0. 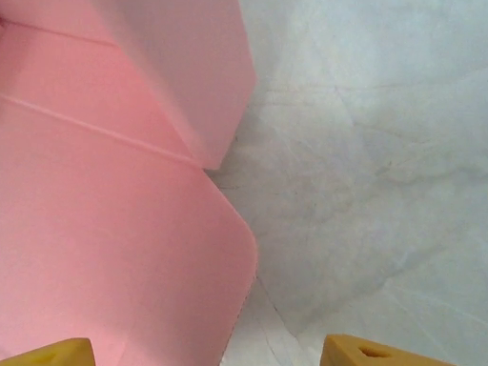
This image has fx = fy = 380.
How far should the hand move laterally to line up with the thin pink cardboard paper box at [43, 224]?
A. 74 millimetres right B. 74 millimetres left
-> B
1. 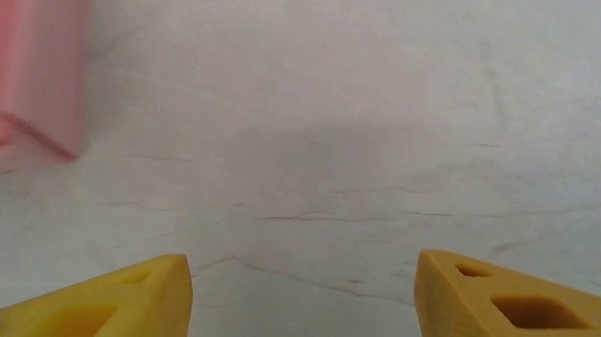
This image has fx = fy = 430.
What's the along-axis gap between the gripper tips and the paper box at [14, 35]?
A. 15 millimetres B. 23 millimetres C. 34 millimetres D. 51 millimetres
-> D
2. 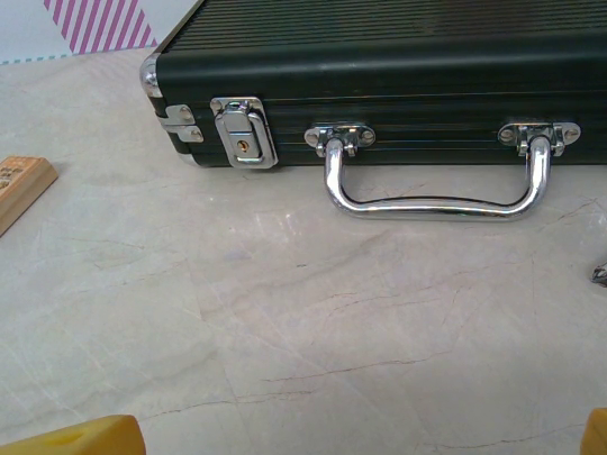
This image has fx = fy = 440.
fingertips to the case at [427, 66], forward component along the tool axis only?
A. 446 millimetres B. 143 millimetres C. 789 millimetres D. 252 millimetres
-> B
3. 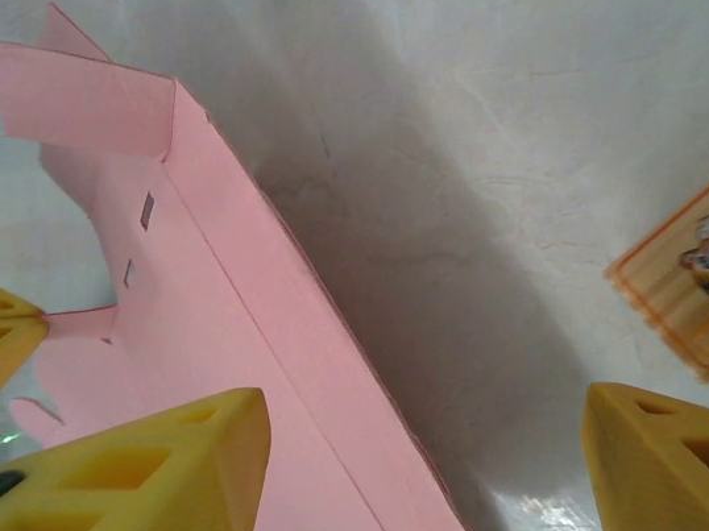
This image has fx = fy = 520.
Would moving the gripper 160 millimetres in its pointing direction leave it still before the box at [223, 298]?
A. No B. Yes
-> A
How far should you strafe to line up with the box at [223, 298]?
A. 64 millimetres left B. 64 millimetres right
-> A
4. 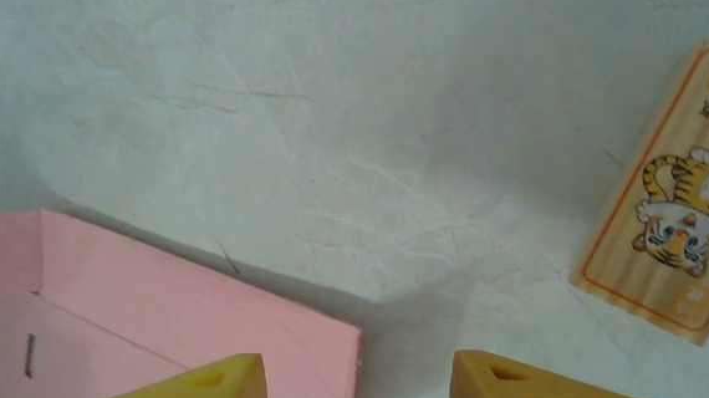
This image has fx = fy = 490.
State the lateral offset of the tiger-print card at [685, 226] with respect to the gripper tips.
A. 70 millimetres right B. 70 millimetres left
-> A
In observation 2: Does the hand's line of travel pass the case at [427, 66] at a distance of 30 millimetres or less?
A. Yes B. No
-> B
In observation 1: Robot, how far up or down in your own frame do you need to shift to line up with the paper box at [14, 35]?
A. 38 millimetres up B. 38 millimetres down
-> A
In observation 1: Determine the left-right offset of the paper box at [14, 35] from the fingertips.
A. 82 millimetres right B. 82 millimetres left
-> B
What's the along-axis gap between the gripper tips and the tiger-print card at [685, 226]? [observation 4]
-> 22 millimetres
